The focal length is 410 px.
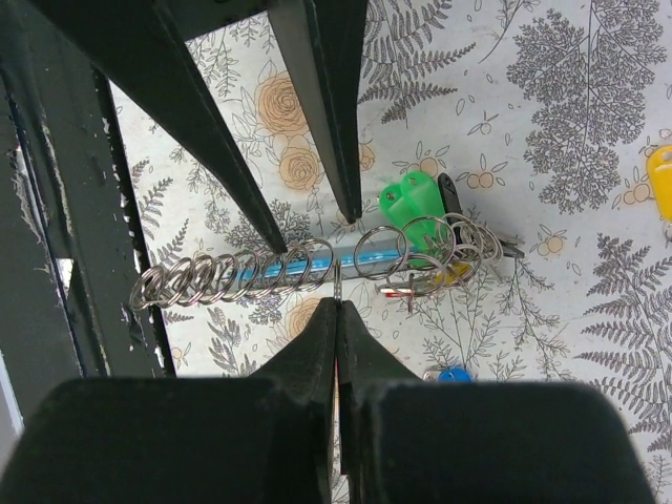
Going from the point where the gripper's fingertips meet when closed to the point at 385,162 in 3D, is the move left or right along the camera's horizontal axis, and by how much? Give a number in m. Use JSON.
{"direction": "right", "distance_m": 0.030}

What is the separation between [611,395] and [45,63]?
1.422 ft

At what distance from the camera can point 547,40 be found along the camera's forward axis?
241 mm

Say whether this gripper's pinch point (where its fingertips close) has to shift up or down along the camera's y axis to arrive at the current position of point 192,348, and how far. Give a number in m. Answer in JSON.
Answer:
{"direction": "down", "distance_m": 0.046}

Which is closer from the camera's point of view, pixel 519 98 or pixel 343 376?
pixel 343 376

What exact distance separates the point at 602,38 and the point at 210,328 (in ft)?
1.006

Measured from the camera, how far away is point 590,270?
26.1cm

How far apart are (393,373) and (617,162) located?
0.807 feet

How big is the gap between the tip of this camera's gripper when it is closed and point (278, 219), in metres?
0.135

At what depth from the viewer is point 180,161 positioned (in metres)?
0.269

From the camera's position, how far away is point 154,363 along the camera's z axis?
0.294m

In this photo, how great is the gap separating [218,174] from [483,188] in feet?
0.632

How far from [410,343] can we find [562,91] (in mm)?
183

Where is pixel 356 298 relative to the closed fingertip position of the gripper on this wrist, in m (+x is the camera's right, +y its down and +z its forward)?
(0.012, 0.010, 0.127)

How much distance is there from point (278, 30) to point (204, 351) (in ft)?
0.750

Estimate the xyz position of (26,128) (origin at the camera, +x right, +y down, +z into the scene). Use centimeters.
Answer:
(-20.9, -8.6, 27.1)

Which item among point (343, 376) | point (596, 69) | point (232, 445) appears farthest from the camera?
point (596, 69)

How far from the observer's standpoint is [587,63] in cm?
24.2

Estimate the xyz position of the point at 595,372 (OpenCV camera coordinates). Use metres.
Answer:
(0.171, 0.077, 0.272)

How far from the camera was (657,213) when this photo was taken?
0.829 ft

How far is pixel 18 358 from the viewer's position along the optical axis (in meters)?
0.296

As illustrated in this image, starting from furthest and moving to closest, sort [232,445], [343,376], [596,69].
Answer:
[596,69]
[343,376]
[232,445]

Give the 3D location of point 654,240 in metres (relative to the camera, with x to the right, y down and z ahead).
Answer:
(0.198, -0.010, 0.255)

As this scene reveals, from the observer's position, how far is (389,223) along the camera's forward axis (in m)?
0.263

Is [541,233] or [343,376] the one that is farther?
[541,233]

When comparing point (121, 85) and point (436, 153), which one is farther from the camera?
point (436, 153)

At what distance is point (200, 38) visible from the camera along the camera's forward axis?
0.256 meters
